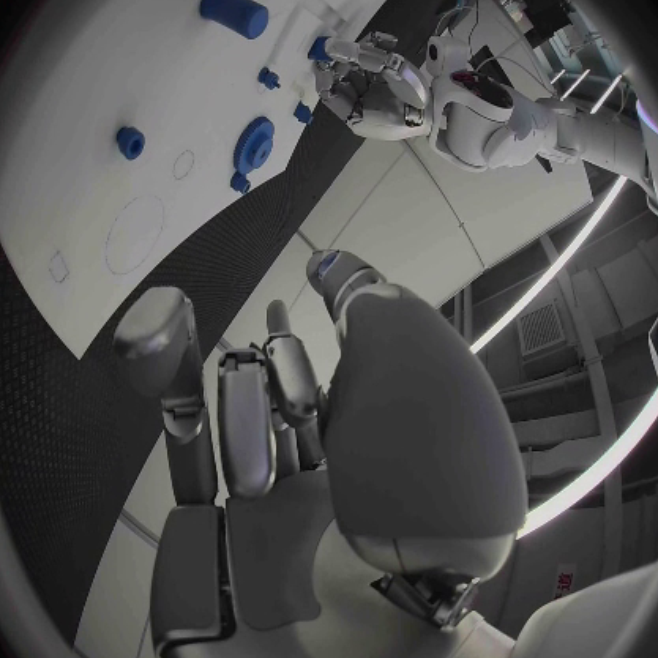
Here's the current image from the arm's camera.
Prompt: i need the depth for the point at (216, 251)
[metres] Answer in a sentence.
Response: Seen from the camera, the point at (216, 251) lies at a depth of 0.36 metres.

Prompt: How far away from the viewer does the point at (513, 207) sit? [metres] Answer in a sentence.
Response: The point at (513, 207) sits 1.03 metres from the camera.

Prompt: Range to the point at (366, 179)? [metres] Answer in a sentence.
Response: The point at (366, 179) appears at a camera distance of 1.24 metres.

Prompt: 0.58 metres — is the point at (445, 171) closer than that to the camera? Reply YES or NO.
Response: NO

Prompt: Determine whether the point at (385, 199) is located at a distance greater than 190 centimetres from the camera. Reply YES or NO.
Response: NO

